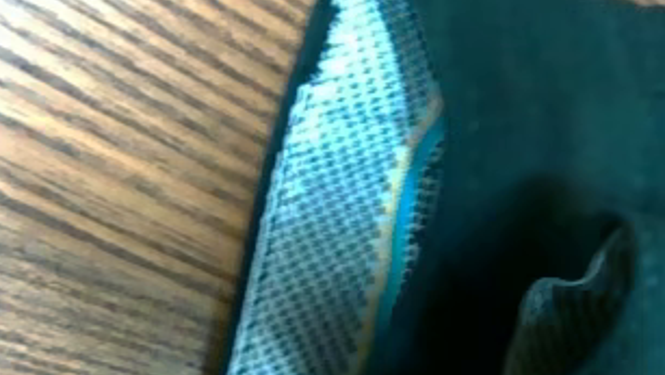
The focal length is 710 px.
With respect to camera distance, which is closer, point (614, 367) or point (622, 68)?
point (614, 367)

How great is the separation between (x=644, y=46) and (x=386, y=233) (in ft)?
0.163

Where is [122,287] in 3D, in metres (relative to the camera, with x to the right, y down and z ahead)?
(-0.027, 0.013, 0.090)

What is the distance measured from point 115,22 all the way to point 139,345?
0.040 meters

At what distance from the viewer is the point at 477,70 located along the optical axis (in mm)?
92

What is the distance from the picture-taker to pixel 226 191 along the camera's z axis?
0.308ft

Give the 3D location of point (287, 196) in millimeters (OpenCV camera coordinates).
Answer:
(-6, 1, 89)

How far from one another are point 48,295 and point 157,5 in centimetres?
3.8

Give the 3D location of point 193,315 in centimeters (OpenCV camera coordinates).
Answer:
(-1.9, 1.7, 9.4)

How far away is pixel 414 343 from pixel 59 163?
0.050 metres

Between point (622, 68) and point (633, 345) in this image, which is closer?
point (633, 345)

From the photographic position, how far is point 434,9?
3.55 inches

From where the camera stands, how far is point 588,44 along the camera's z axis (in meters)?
0.100

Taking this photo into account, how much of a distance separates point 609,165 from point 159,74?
63 millimetres

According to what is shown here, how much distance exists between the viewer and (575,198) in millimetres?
98

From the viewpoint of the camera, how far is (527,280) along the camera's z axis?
97 mm

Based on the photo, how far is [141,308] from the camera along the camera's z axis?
0.091 meters

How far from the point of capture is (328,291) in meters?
0.090

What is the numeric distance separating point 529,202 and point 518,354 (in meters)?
0.021

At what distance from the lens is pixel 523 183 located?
95 millimetres
